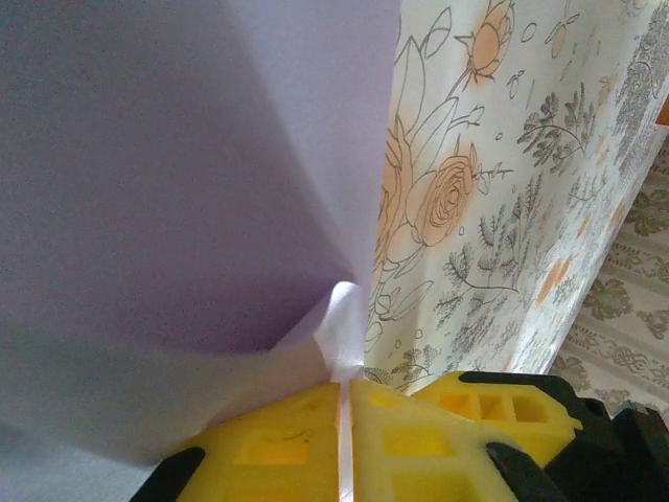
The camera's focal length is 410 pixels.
> Please verify whether the lens is less than 360 mm from point 529,258.
1: No
2: Yes
2: Yes
> how far away is point 603,482 from the camera in this shot
1: 130 mm
2: 1229 mm
3: 582 mm
4: 275 mm
1: 130 mm
> Please verify whether the lens is less than 90 mm from point 488,456.
1: Yes
2: No
1: Yes
> Does the gap between the lens and point 138,252 exceed 60 mm?
1: Yes
2: No
2: No
> distance from point 382,78 to point 488,456?
1: 63 mm
2: 31 mm
3: 8 mm
4: 15 mm
1: 63 mm
> Can you tell how far point 582,427 is from the camera?
1: 19 mm
2: 126 mm
3: 36 mm
4: 67 mm
2: 126 mm
